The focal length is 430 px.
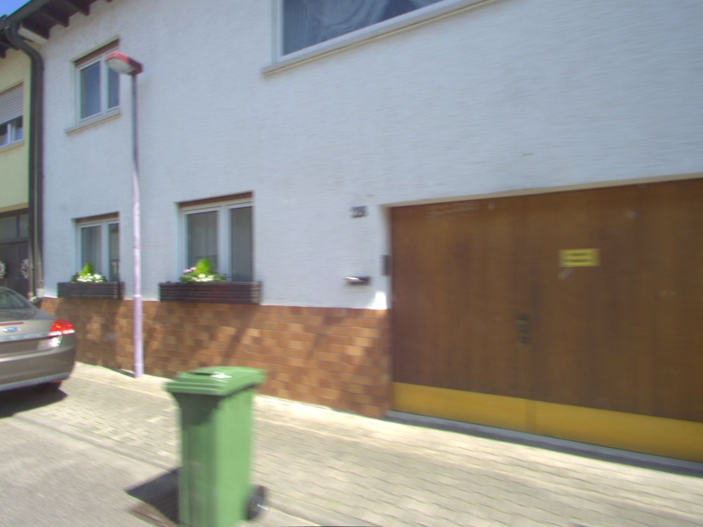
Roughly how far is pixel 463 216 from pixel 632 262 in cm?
150

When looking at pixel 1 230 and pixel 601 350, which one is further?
pixel 1 230

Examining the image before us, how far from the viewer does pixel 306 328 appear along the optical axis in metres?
5.01

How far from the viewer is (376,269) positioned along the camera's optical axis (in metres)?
4.63

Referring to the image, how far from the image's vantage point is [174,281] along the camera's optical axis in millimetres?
6262

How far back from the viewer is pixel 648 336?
369 cm

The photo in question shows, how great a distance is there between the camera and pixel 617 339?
3792mm

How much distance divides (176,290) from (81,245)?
10.6ft

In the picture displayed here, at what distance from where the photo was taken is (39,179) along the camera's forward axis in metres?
8.13

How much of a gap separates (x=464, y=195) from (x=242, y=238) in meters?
3.28

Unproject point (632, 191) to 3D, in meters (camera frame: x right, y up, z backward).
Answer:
(2.39, 0.59, -3.82)

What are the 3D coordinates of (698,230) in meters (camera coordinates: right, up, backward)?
(2.76, 0.25, -3.59)

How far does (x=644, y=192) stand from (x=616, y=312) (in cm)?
99

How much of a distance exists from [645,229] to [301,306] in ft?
11.2

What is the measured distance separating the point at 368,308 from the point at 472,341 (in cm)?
110

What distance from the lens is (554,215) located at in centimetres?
408

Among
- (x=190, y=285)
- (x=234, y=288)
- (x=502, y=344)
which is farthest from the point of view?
(x=190, y=285)

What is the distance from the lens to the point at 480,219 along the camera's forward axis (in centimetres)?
438

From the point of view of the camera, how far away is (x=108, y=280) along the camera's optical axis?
7.23 metres

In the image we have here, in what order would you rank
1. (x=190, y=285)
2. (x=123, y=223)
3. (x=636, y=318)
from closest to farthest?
(x=636, y=318) < (x=190, y=285) < (x=123, y=223)

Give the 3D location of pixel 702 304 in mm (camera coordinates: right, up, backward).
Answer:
(2771, -310, -3553)

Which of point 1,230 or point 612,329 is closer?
point 612,329

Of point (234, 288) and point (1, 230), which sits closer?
point (234, 288)
